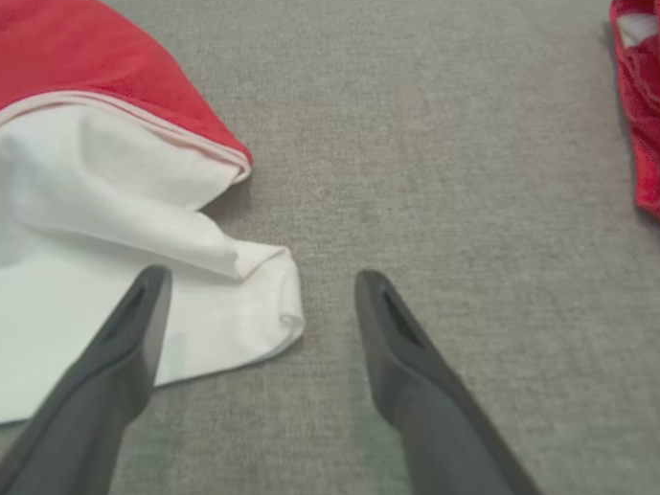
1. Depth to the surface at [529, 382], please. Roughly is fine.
115 mm
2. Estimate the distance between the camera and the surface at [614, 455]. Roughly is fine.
106 mm
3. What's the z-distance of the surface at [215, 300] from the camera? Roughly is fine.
121 mm
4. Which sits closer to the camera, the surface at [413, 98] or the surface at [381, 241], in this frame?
the surface at [381, 241]
